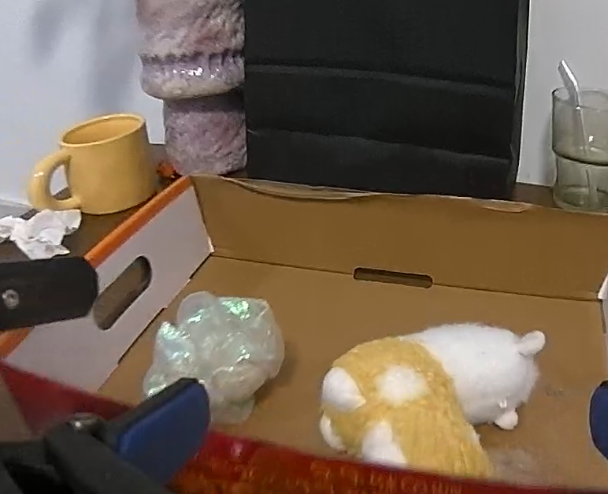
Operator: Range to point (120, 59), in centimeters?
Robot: 75.4 cm
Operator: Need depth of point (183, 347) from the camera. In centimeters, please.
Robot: 30.3 cm
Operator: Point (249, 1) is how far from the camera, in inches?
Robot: 20.0 in
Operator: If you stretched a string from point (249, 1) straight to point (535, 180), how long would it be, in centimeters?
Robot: 34.2 cm
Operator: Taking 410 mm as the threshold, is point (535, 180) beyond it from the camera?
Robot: yep
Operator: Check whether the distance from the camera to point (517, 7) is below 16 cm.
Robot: nope
